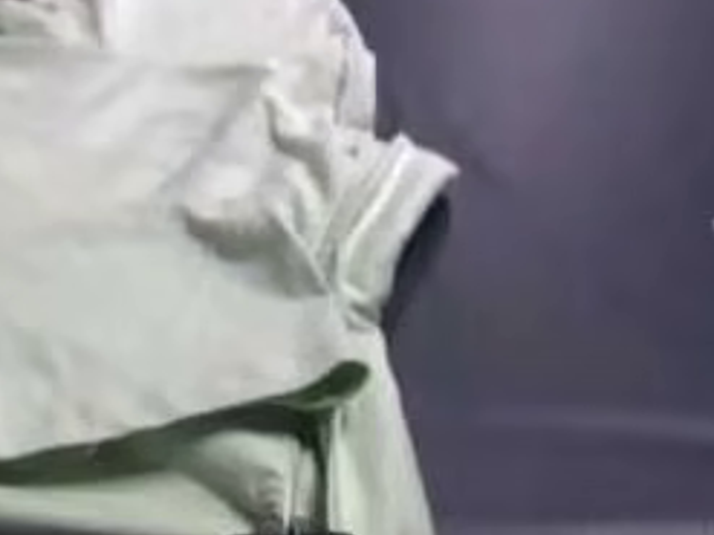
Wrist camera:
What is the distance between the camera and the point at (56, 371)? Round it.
26 centimeters
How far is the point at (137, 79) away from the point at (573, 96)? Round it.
19 centimeters
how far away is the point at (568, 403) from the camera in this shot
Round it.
29 centimeters
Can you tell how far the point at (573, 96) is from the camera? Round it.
44 centimeters
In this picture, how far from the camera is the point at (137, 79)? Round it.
40 centimeters
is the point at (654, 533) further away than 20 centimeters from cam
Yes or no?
Yes
